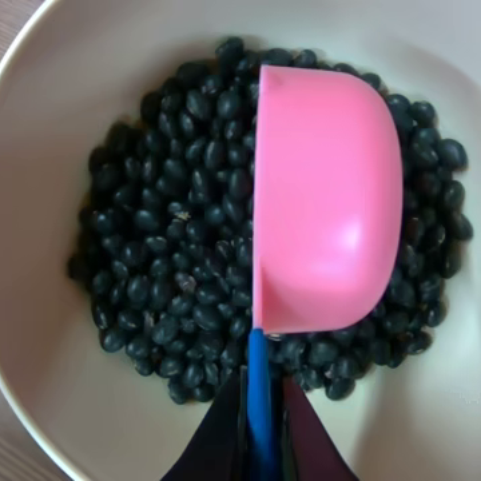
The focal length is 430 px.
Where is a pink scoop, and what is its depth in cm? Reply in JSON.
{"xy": [329, 162], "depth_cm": 10.7}
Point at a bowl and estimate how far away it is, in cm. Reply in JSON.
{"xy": [457, 416], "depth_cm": 12.9}
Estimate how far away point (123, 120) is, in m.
0.157
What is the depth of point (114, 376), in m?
0.153
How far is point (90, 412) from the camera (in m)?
0.138
